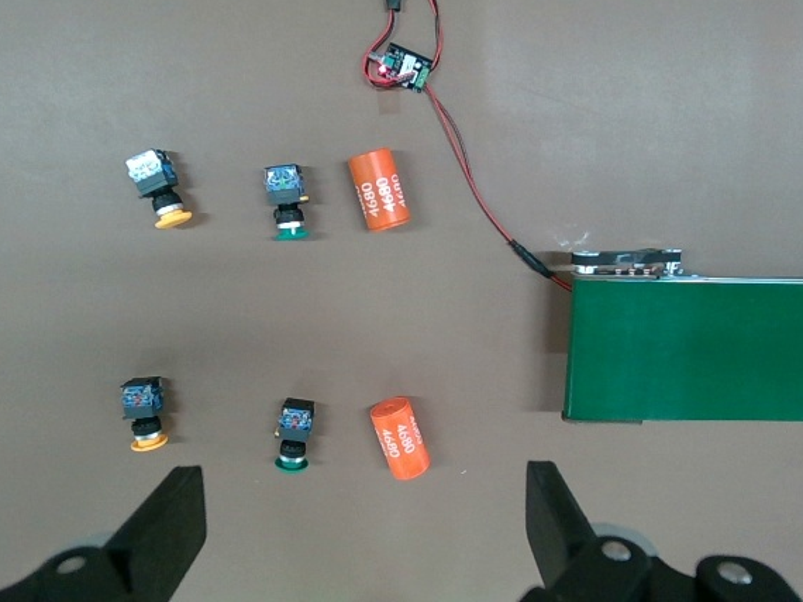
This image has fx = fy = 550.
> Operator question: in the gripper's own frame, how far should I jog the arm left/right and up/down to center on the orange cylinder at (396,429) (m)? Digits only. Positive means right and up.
[0.002, -0.150]
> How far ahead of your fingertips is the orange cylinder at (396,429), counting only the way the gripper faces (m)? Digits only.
0.424
